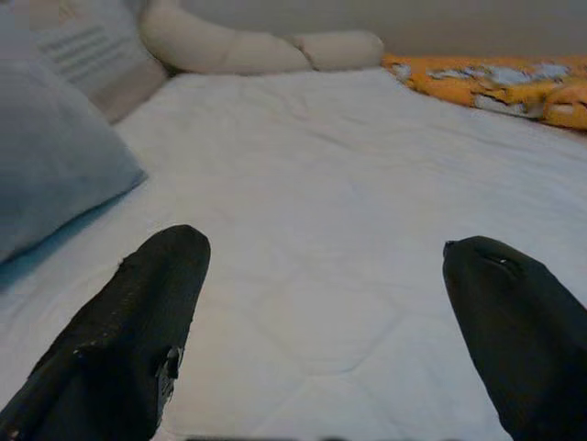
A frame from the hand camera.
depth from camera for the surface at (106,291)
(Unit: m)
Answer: It's about 0.069 m away.
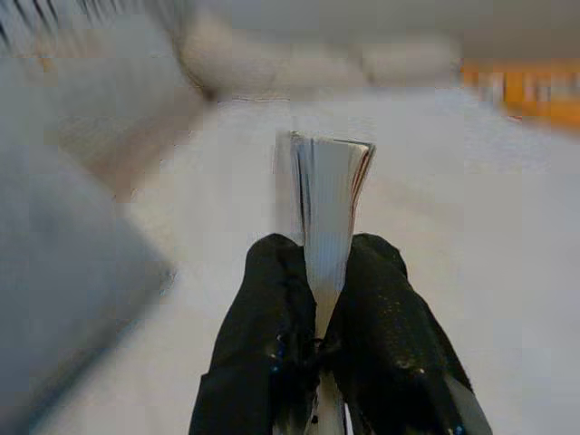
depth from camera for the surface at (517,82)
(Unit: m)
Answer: It's about 0.892 m away.
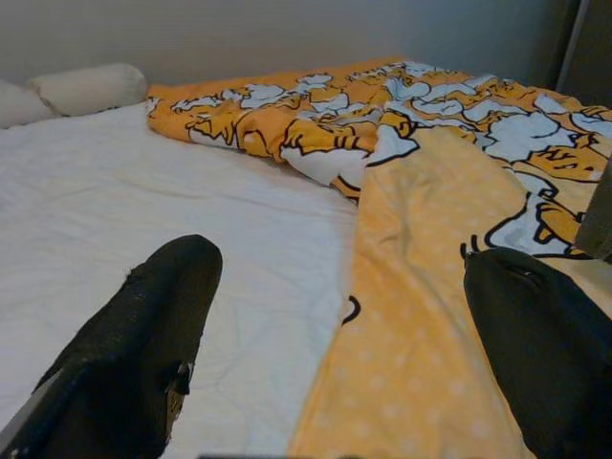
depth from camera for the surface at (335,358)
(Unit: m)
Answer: It's about 0.328 m away.
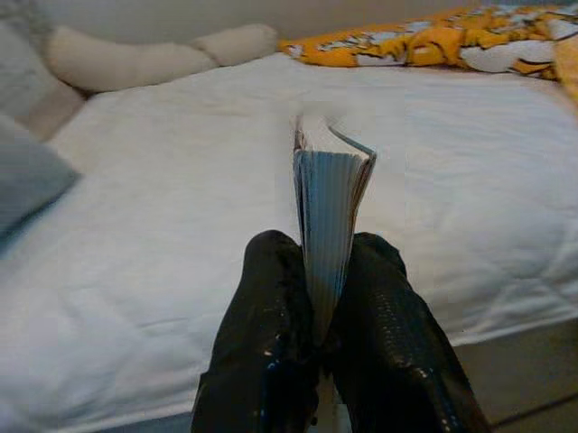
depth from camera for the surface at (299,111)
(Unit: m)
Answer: It's about 0.786 m away.
